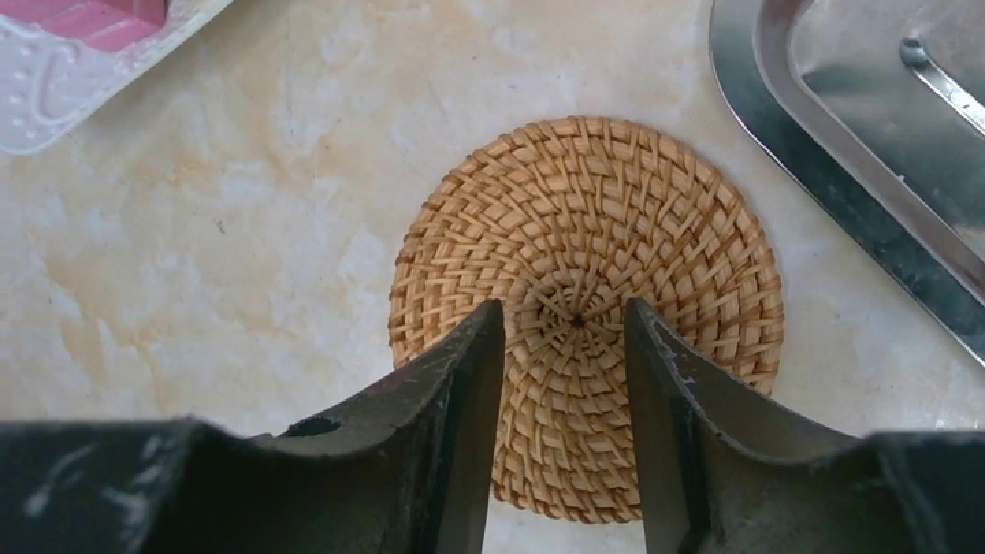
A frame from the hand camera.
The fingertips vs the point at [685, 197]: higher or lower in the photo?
Lower

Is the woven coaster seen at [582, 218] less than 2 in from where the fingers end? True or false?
True

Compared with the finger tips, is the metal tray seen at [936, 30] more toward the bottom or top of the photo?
Top

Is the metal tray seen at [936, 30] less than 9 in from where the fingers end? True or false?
True

